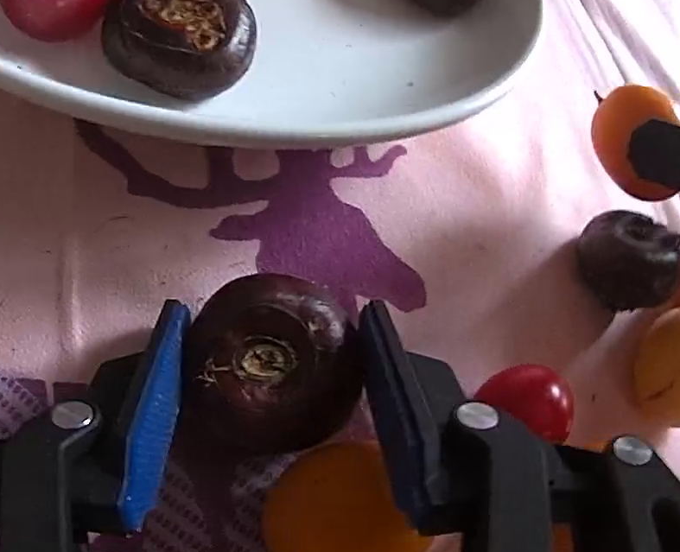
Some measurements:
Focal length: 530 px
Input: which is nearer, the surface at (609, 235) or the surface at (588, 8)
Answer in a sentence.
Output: It looks like the surface at (609, 235) is nearer.
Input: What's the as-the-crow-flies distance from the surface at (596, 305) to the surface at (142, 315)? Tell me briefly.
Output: Best guess: 15.1 cm.
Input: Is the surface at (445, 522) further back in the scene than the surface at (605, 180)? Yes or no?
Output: No.
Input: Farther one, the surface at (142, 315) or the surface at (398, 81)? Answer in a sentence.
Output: It's the surface at (398, 81).
